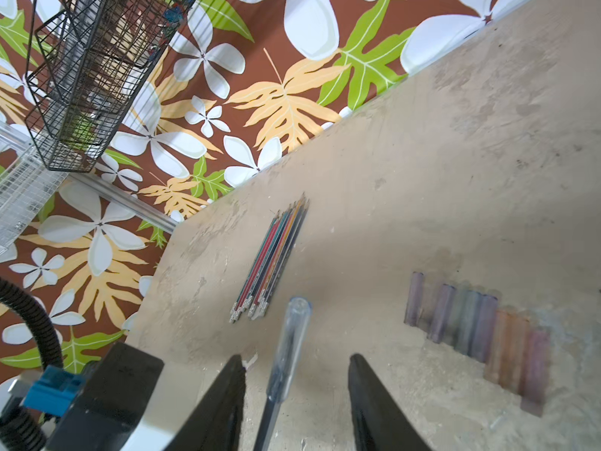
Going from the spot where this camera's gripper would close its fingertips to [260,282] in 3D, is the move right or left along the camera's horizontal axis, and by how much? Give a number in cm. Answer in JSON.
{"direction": "left", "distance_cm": 6.3}

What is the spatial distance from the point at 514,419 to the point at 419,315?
83 mm

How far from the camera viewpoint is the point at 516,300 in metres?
0.19

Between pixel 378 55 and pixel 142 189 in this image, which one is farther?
pixel 142 189

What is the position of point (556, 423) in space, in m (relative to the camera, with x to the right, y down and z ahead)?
(0.153, 0.111, 0.155)

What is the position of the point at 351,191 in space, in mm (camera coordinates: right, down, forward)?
(73, -47, 370)

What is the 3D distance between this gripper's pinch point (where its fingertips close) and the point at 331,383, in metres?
0.19

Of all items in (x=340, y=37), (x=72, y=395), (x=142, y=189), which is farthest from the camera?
(x=142, y=189)

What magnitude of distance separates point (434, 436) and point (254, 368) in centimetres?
21.7

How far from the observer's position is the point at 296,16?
39.2cm

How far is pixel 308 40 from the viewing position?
416 mm

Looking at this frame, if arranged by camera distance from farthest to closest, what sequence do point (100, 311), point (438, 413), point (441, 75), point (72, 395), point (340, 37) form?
point (100, 311), point (340, 37), point (441, 75), point (438, 413), point (72, 395)

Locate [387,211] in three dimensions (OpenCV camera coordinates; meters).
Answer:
(0.104, -0.017, 0.309)

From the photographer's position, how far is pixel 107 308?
738 mm

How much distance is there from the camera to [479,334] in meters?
0.20

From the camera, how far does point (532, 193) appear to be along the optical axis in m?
0.22

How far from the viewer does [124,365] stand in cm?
10.8

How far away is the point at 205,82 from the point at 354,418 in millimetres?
560

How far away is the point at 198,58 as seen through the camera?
45.9 cm

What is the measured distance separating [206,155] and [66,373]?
61.0cm

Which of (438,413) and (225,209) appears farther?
(225,209)

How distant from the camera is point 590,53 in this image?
0.24 metres

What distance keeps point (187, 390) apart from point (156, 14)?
0.52 metres

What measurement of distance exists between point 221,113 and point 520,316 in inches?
22.33

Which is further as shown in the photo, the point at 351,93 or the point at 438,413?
the point at 351,93

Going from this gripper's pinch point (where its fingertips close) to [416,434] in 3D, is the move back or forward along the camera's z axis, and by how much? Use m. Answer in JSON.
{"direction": "back", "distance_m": 0.033}

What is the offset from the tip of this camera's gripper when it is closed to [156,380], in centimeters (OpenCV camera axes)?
(-6.3, 1.4, 1.6)
